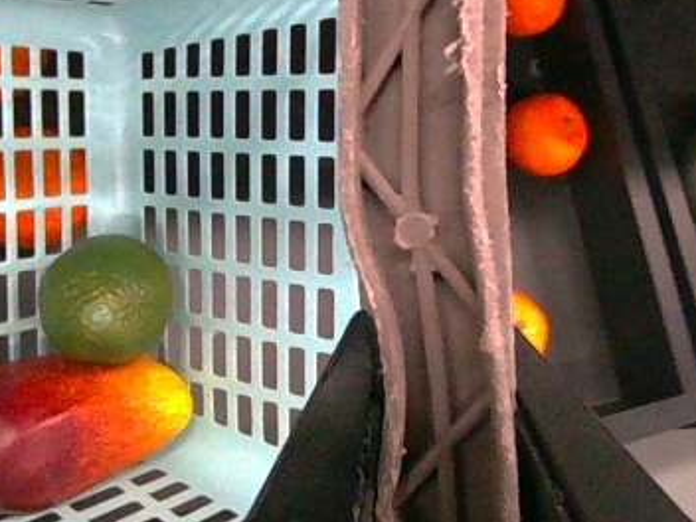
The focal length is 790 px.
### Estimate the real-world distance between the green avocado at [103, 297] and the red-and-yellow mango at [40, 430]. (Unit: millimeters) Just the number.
56

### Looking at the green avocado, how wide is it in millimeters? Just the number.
55

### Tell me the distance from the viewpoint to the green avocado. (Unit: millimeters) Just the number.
326

